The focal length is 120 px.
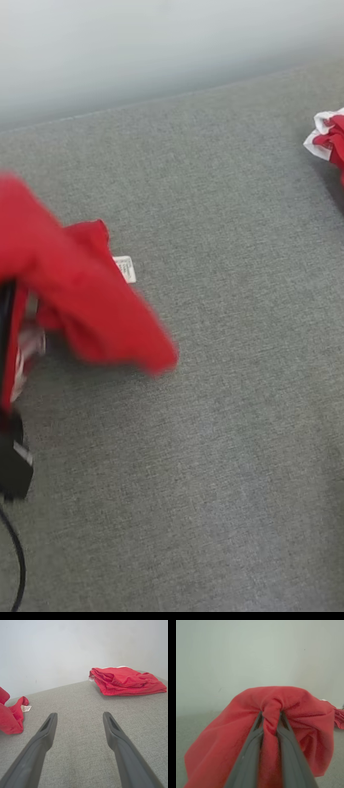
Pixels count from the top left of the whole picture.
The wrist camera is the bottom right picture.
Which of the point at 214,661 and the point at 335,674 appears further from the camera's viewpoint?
the point at 335,674

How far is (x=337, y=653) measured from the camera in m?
0.731

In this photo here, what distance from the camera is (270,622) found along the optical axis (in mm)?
444

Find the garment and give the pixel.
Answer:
(222,739)

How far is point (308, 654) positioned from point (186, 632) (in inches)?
21.17

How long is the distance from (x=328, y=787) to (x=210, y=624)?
1.654 feet

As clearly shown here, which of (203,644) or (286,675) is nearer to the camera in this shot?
(203,644)

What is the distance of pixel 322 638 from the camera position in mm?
609

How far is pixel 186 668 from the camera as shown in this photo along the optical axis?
384mm

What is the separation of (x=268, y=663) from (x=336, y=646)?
50.5 centimetres

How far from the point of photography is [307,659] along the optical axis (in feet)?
2.055

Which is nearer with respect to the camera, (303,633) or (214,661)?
(214,661)

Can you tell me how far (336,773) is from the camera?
0.724 ft

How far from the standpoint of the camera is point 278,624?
46.2cm

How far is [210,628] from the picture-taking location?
36.9 centimetres

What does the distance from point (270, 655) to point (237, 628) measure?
164 millimetres

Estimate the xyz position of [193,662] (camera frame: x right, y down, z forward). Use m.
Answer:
(-0.206, -0.132, 0.386)

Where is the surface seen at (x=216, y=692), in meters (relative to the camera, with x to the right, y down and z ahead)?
(-0.165, -0.043, 0.466)
